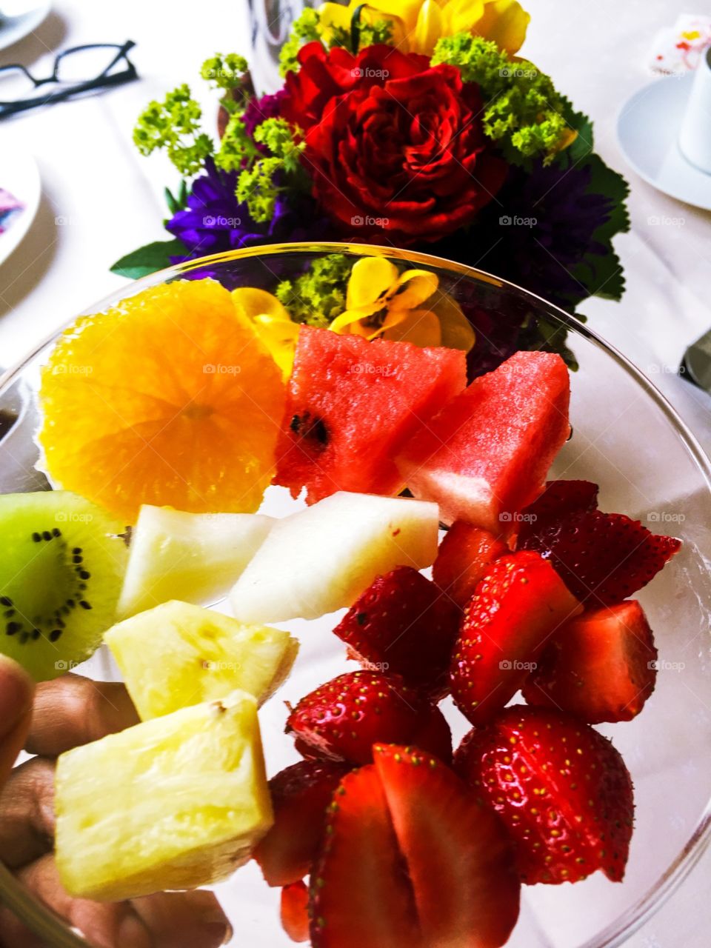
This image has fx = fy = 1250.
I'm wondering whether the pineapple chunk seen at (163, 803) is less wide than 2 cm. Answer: No.
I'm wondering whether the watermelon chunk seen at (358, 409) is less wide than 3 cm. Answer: No.
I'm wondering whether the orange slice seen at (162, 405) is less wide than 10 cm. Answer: Yes.
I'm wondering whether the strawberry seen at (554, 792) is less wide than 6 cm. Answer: Yes.
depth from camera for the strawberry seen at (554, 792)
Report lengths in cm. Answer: 30.4
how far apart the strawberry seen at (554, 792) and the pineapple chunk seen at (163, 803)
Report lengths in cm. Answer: 9.4
